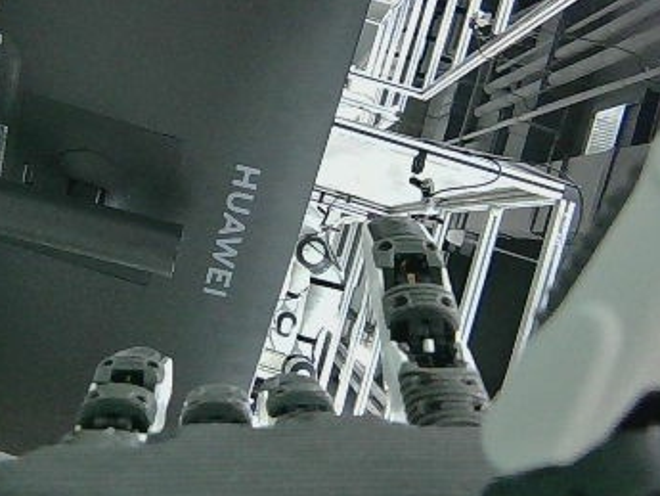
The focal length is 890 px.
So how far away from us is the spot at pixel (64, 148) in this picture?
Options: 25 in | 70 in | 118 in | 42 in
25 in
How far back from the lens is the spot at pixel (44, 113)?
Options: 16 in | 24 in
24 in
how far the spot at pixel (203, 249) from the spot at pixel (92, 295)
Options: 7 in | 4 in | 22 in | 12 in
4 in
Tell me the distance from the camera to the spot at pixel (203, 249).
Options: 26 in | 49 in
26 in
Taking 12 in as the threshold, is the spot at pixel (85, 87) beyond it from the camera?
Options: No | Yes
Yes
